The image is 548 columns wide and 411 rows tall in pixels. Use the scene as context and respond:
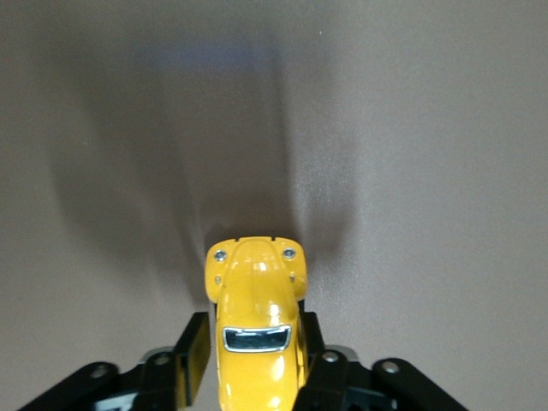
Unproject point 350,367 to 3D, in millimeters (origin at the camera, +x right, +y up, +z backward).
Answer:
(26, -56, -114)

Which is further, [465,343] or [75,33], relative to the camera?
[465,343]

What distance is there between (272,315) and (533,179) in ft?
0.449

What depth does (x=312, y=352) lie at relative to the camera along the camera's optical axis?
12.2cm

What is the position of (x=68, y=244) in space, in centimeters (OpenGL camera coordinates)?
(-10.2, -1.8, -16.1)

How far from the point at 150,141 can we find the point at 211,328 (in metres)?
0.100

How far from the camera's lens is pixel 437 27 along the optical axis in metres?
0.137

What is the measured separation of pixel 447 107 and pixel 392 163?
3.3 cm

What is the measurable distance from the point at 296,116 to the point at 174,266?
0.094 meters

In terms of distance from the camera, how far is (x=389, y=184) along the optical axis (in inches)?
6.11

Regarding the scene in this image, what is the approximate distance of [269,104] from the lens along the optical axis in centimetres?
14.4

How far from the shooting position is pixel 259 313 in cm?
13.2

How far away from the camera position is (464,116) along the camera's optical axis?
147mm

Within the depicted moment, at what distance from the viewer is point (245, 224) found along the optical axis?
6.31 inches

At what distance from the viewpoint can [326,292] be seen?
17.0 centimetres

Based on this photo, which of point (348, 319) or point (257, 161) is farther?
point (348, 319)

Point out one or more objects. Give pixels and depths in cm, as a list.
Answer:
- yellow beetle car [255, 300]: 13.3 cm

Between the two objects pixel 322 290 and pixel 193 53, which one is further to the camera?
pixel 322 290
